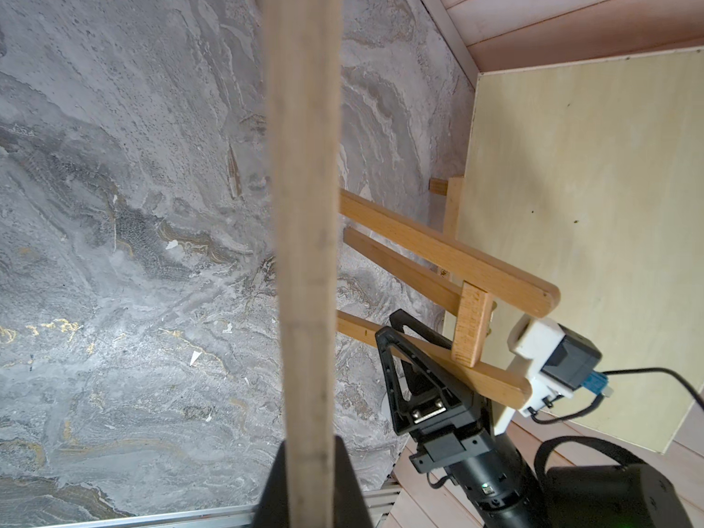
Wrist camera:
How much extra distance from the camera does the spot at <216, 158> have compared with the easel at <431, 244>? 0.051 m.
Straight-line distance, the spot at <580, 293> to the spot at <345, 111>? 0.365 m.
Estimate how far from the lens the spot at <345, 111> is. 0.375 m.
Range to the spot at <580, 293>? 0.434 m.
please estimate depth for the spot at <513, 199> 0.431 m.
